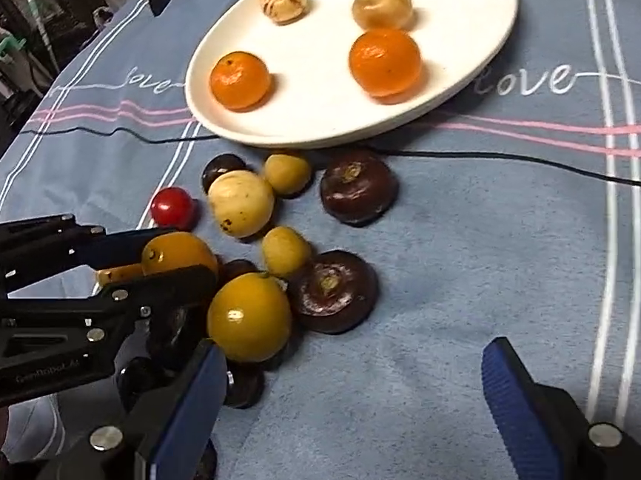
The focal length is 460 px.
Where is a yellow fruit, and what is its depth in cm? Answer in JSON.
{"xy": [249, 319], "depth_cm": 19.2}
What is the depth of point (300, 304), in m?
0.21
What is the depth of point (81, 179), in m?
0.37
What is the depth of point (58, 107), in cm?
48.5
